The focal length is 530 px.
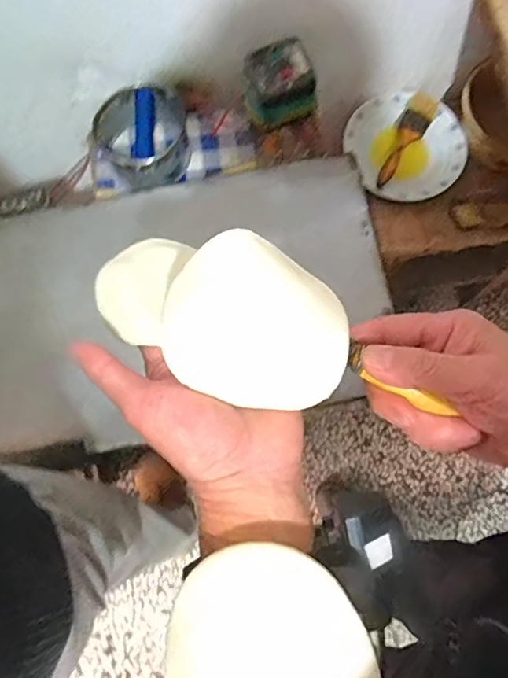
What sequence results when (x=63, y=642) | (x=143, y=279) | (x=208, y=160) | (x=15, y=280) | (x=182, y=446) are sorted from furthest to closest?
1. (x=208, y=160)
2. (x=15, y=280)
3. (x=63, y=642)
4. (x=143, y=279)
5. (x=182, y=446)

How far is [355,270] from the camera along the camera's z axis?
0.763 m

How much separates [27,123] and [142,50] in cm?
21.5

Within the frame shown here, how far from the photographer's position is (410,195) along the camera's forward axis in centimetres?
87.3

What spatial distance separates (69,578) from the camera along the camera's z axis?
46.0 cm

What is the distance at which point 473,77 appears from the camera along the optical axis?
2.771 ft

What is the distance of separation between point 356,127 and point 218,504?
79.8 cm

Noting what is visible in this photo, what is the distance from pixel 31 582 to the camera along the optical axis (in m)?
0.400

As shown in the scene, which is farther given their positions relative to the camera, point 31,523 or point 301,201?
point 301,201

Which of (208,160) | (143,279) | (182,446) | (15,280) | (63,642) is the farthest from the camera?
(208,160)

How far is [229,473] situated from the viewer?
10.86 inches

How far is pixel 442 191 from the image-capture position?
87.4 cm

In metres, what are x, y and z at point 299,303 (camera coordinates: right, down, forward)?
(0.027, -0.022, 0.320)

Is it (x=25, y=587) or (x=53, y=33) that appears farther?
(x=53, y=33)

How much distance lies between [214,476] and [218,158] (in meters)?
0.630

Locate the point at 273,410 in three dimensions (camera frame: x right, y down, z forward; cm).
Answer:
(1.1, 4.1, 30.1)

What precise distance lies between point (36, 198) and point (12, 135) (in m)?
0.144

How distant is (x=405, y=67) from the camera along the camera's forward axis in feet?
2.962

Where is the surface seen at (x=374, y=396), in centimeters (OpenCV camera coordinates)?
(7.2, 3.4, 31.7)

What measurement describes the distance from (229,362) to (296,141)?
22.12 inches

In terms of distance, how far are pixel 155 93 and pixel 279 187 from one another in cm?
22.4

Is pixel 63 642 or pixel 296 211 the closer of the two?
pixel 63 642

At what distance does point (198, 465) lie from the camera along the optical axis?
273mm
